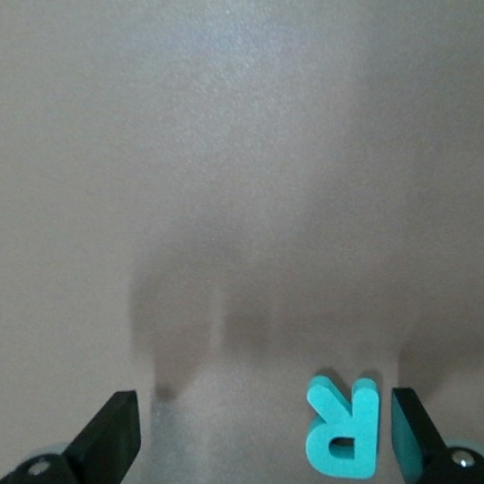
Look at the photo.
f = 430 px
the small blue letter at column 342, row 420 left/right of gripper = right
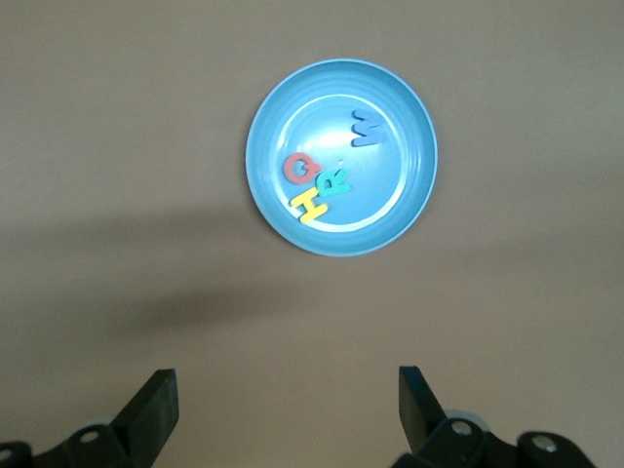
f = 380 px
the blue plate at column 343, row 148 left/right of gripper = right
